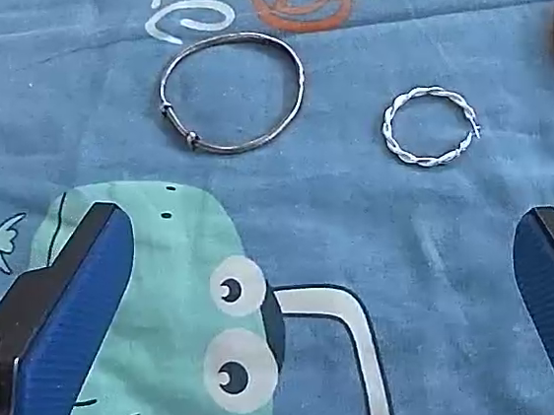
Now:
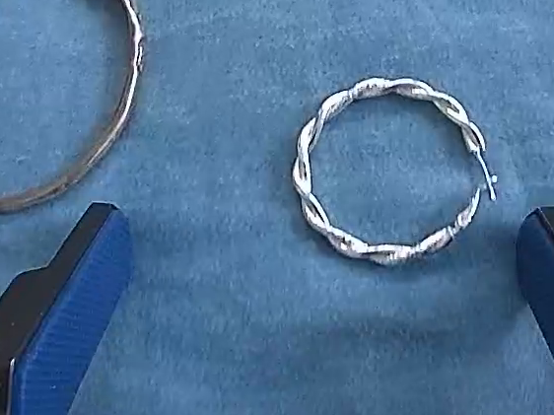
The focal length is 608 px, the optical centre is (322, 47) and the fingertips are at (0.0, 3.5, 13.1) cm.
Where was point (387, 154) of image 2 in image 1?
[427, 120]
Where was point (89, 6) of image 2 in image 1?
[269, 55]
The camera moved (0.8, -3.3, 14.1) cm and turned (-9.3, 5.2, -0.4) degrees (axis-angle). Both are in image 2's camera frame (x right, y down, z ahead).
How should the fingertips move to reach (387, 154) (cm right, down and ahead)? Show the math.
Same point in image 1: (427, 120)
Lens distortion: small
Corrected for the turn = (427, 120) rotated by (9.3, -5.2, 0.4) degrees = (370, 21)
Parallax in y = 21 - 154 = -133 px
Pixels from centre = 21 - 47 = -26 px
Depth = (focal length × move down - pixels from centre × move ahead) / parallax = (608 × (-3.3) - (-26) × 14.1) / (-133) = (-2006.4 - (-366.6)) / (-133) = -1639.8 / (-133) = 12.3 cm
Right of the camera = (x - centre x) × depth / focal length = (387 - 322) × 12.3 / 608 = 1.3 cm
Down from the camera = (y - centre y) × depth / focal length = (154 - 47) × 12.3 / 608 = 2.2 cm
From the fingertips = (right, down, depth) - fingertips = (1.3, 2.2, 12.3) - (0.0, 3.5, 13.1) = (1.3, -1.3, -0.8) cm
Between the fingers? maybe
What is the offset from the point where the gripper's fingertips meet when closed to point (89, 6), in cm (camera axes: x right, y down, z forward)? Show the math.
Same point in image 1: (269, 55)
Lens distortion: too large to triangulate
Depth ≈ 14.7 cm
Right of the camera ≈ -6.0 cm
Down from the camera ≈ -1.1 cm
From the fingertips = (right, down, depth) - fingertips = (-6.0, -1.1, 14.7) - (0.0, 3.5, 13.1) = (-6.0, -4.6, 1.6) cm
Between the fingers? no
